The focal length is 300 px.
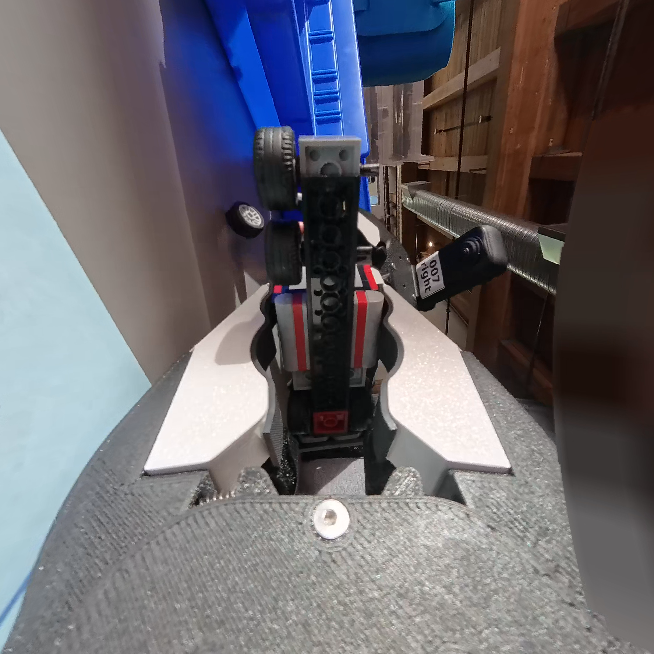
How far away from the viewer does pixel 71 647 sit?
40 mm

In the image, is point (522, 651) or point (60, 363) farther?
point (60, 363)

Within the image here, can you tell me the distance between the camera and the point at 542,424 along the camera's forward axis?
13.15 inches

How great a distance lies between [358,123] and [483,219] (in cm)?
348.0

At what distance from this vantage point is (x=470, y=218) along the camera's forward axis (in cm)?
345.9

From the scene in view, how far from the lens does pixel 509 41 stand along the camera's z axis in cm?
280.3

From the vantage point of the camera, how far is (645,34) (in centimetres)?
220.6

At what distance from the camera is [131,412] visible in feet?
0.24

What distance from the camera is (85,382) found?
69 mm

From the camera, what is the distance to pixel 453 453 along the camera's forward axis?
6.5 centimetres

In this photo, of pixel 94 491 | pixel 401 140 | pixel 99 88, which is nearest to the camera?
pixel 94 491

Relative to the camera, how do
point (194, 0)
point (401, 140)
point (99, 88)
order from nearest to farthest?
point (99, 88) → point (194, 0) → point (401, 140)

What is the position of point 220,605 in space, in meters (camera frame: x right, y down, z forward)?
(-0.015, 0.039, 0.043)

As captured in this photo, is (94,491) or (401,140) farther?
(401,140)

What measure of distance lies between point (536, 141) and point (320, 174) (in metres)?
4.31

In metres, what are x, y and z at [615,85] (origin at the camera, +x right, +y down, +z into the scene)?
(2.503, -2.101, 2.483)

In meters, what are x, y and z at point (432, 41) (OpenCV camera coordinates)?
(0.153, -0.413, 0.415)

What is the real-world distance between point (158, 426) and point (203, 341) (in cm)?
3.2

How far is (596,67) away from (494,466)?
170.45 inches

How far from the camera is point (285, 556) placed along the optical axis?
47 millimetres

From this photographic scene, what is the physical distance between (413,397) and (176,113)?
0.476 feet

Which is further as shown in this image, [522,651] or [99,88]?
[99,88]

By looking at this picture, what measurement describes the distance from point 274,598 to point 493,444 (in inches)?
2.04
